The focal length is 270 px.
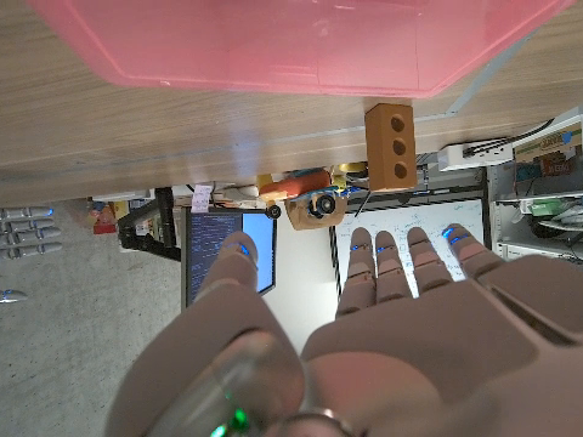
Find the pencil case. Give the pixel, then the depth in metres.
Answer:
(290,44), 0.126 metres

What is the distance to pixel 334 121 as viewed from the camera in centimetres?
38.8

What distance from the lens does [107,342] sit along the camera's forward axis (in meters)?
1.29

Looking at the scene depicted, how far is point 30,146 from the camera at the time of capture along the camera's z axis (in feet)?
1.36

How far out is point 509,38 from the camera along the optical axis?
120mm

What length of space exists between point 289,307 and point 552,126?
2188 mm

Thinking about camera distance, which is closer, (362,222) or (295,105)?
(295,105)

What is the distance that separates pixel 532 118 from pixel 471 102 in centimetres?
19.0

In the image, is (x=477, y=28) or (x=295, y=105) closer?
(x=477, y=28)

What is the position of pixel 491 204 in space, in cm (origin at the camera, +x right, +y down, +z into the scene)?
(151.8, -9.9, 185.8)

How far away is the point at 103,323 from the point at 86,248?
0.31 metres

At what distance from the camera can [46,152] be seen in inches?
17.35

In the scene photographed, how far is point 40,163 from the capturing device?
491mm

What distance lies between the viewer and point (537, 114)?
0.41m

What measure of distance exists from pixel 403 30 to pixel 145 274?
1694mm

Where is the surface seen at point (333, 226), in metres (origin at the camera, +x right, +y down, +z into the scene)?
(0.358, 0.063, 2.197)

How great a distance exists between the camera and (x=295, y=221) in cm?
201.8

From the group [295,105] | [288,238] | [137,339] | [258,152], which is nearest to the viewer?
[295,105]
